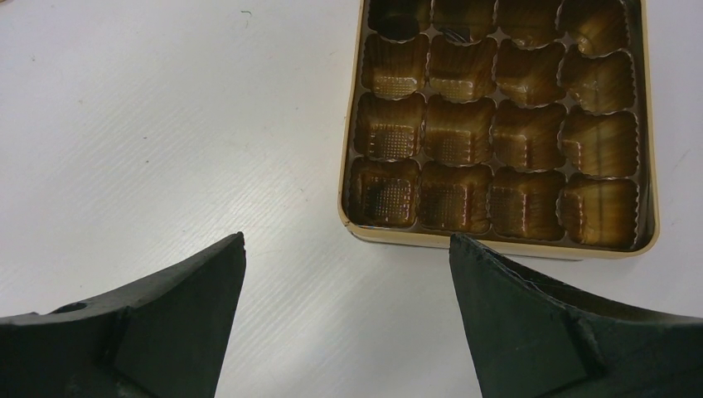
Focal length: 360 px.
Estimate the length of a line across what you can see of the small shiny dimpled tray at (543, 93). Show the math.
Actual span ~ 18.3 cm
Opposite edges: (347, 128), (650, 128)
Apparent span = 650 - 347 = 303 px
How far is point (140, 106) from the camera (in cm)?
29.6
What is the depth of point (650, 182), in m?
0.205
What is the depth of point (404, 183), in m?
0.259
